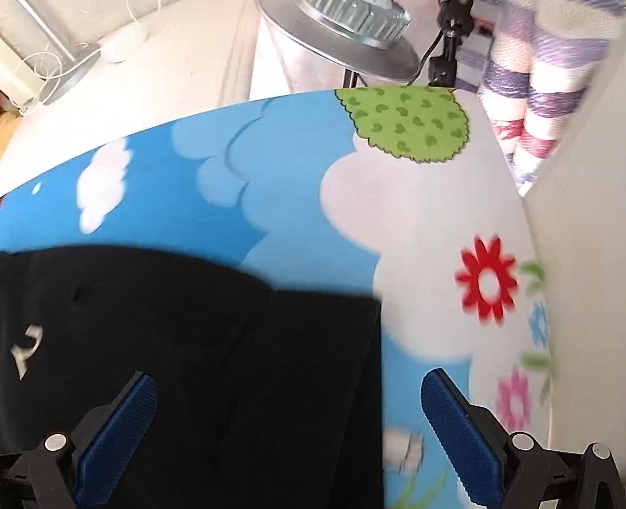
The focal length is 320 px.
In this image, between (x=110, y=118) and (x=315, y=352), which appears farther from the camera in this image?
(x=110, y=118)

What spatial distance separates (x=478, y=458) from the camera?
6.2cm

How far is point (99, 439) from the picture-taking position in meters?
0.059

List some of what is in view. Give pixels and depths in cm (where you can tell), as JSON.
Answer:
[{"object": "round silver lamp shade", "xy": [340, 29], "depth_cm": 21.5}, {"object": "purple striped cloth", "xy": [548, 45]}, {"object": "pants", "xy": [164, 383], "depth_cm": 13.2}, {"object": "small pale logo", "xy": [27, 351]}]

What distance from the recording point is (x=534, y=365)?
114 millimetres

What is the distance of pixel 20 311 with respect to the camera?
0.526 ft

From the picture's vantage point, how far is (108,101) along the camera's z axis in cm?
28.8

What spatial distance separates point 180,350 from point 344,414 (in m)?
0.081

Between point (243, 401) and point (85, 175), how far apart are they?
20.4 cm

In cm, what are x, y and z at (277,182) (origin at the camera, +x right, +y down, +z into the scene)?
(-1.8, -3.7, 16.1)

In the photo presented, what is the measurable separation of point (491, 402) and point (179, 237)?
172mm

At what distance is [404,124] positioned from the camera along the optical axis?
6.46 inches

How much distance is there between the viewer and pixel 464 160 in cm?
15.2

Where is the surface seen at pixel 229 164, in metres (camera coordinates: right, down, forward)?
(-0.046, -0.051, 0.170)

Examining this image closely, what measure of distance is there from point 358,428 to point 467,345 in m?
0.058

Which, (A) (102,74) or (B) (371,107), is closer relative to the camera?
(B) (371,107)

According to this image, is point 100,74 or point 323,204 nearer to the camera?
point 323,204

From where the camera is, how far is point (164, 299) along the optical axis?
0.482 ft
